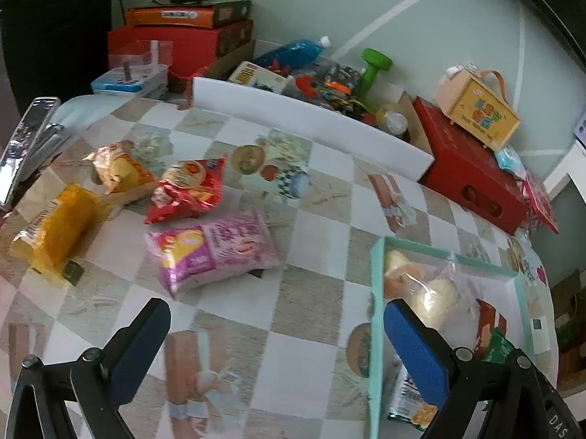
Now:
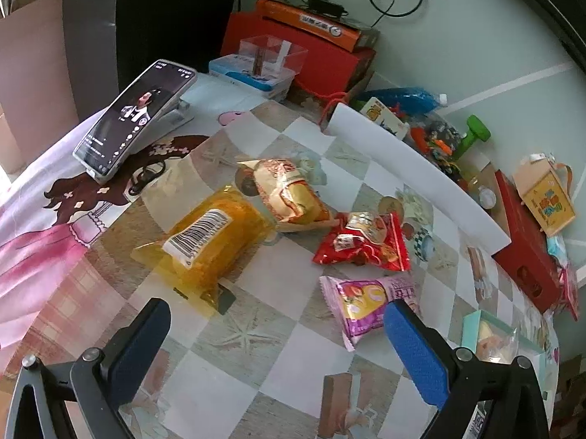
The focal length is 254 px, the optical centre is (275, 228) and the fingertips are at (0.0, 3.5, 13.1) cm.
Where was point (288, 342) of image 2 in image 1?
[124, 302]
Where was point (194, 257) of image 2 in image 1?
[35, 238]
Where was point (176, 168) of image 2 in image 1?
[41, 179]
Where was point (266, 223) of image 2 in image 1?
[99, 200]
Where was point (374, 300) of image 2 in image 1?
[188, 244]
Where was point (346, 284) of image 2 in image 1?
[162, 235]
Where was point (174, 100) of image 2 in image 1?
[44, 128]
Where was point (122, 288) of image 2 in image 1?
[13, 280]
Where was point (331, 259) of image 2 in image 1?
[157, 217]
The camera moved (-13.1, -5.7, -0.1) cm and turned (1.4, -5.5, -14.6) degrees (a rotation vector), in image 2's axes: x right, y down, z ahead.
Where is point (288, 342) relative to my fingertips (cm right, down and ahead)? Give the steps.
In image 1: (124, 302)
Lens distortion: too large to triangulate
Estimated depth ≈ 19.0 cm
Right of the camera ≈ 1.0 cm
Down from the camera ≈ 9.1 cm
Offset = (right, down, depth) - fingertips = (1.0, 9.1, 19.0) - (0.0, 3.5, 13.1) = (1.0, 5.6, 5.9) cm
If I closed now, would that point be between the fingertips? no
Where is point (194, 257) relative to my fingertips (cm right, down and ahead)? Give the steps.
In image 1: (35, 238)
Lens distortion: too large to triangulate
Estimated depth ≈ 16.1 cm
Right of the camera ≈ -5.3 cm
Down from the camera ≈ 1.9 cm
Offset = (right, down, depth) - fingertips = (-5.3, 1.9, 16.1) - (0.0, 3.5, 13.1) = (-5.3, -1.6, 3.0) cm
If I closed now, would that point be between the fingertips? no
